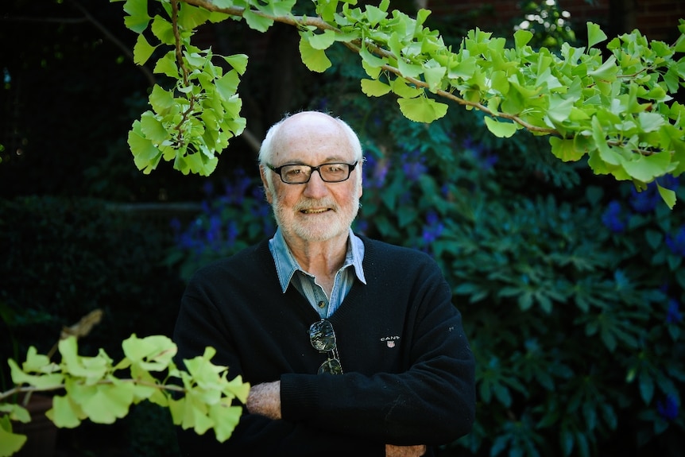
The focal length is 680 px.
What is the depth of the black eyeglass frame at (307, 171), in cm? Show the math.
Opposite edges: (267, 167), (357, 163)
Real size ≈ 28.6 cm
Size in the image = √((357 - 267)² + (167 - 163)²) = 90 px
Depth = focal length × real size / size in the image = 680 × 28.6 / 90 = 216.1 cm
